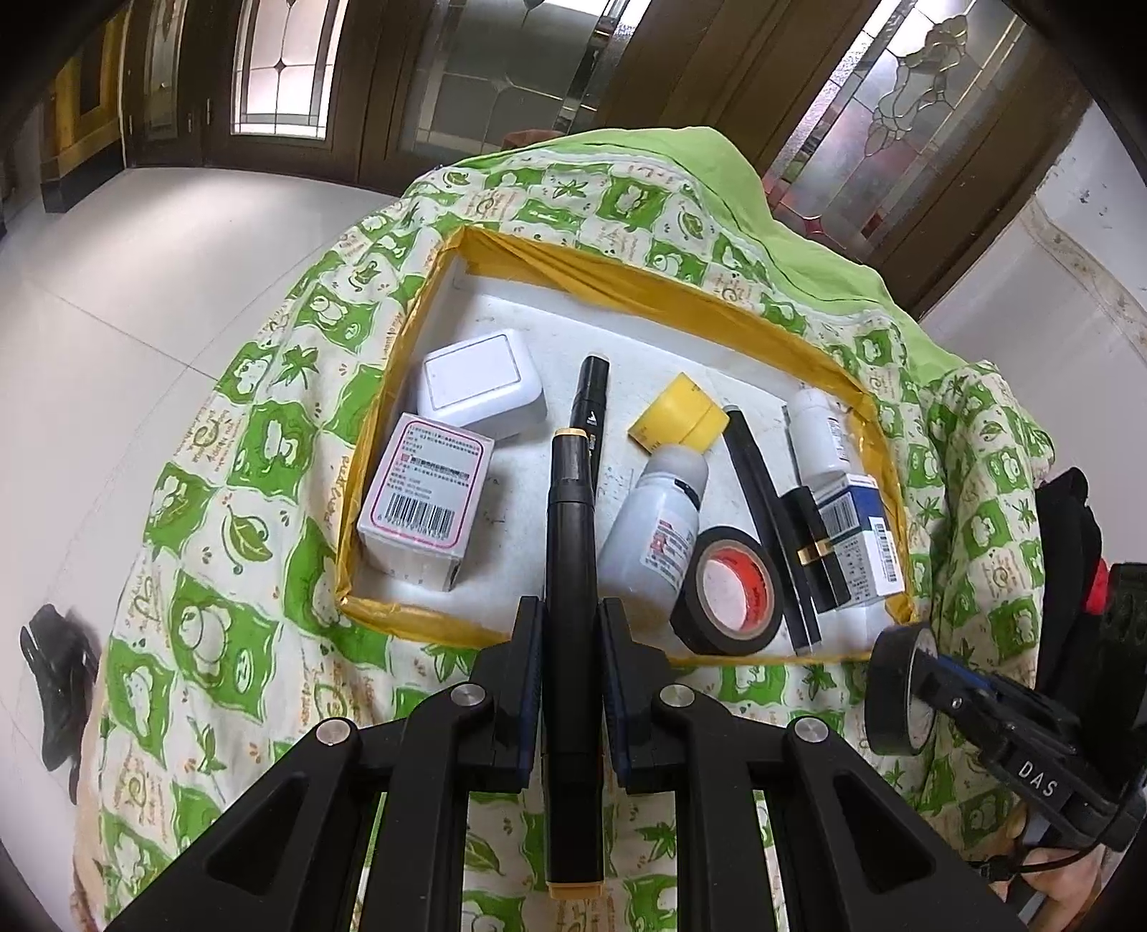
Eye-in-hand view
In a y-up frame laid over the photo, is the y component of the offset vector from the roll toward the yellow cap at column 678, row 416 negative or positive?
Positive
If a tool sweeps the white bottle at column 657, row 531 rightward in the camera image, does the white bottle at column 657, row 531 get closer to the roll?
Yes
